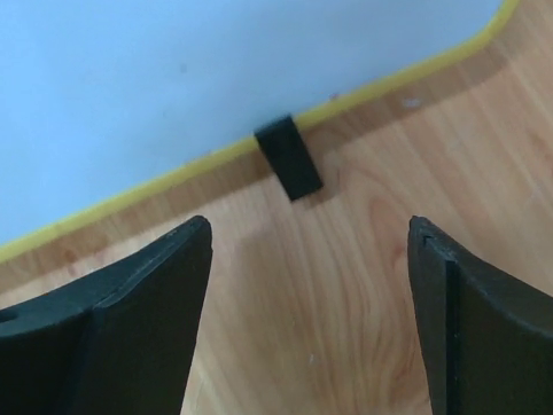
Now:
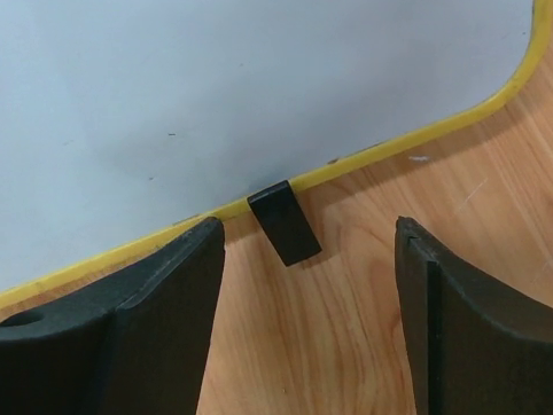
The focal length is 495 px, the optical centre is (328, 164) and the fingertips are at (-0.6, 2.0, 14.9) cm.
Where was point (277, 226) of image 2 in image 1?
[281, 161]
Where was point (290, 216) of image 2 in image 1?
[294, 152]
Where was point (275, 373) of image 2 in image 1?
[284, 306]
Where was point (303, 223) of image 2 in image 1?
[306, 159]
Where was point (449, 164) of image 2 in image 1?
[440, 109]
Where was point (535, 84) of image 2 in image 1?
[515, 30]
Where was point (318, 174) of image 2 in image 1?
[319, 111]
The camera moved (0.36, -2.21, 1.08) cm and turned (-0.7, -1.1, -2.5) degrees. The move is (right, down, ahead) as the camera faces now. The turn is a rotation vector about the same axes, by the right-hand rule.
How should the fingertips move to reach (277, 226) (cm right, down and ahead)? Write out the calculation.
Match in image 1: (281, 161)
Lens distortion: small
Without the rotation = (281, 161) rotated by (0.7, 1.1, 2.5) degrees = (291, 153)
Parallax in y = 153 - 226 = -73 px
Pixels from centre = 153 - 164 = -11 px
Depth = (focal length × move down - pixels from centre × move ahead) / parallax = (495 × (-2.21) - (-11) × 1.08) / (-73) = (-1093.95 - (-11.88)) / (-73) = -1082.07 / (-73) = 14.8 cm
Right of the camera = (x - centre x) × depth / focal length = (277 - 328) × 14.8 / 495 = -1.5 cm
Down from the camera = (y - centre y) × depth / focal length = (226 - 164) × 14.8 / 495 = 1.9 cm
Offset = (right, down, depth) - fingertips = (-1.5, 1.9, 14.8) - (-0.6, 2.0, 14.9) = (-0.9, -0.1, -0.1) cm
Would the fingertips close on that exact spot? yes
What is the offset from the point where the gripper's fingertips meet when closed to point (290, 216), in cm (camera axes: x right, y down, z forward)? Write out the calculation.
Match in image 1: (294, 152)
Lens distortion: small
Without the rotation = (294, 152) rotated by (0.7, 1.1, 2.5) degrees = (304, 145)
Parallax in y = 145 - 216 = -71 px
Pixels from centre = 145 - 164 = -19 px
Depth = (focal length × move down - pixels from centre × move ahead) / parallax = (495 × (-2.21) - (-19) × 1.08) / (-71) = (-1093.95 - (-20.52)) / (-71) = -1073.43 / (-71) = 15.1 cm
Right of the camera = (x - centre x) × depth / focal length = (290 - 328) × 15.1 / 495 = -1.2 cm
Down from the camera = (y - centre y) × depth / focal length = (216 - 164) × 15.1 / 495 = 1.6 cm
Offset = (right, down, depth) - fingertips = (-1.2, 1.6, 15.1) - (-0.6, 2.0, 14.9) = (-0.6, -0.4, 0.2) cm
Would the fingertips close on that exact spot? yes
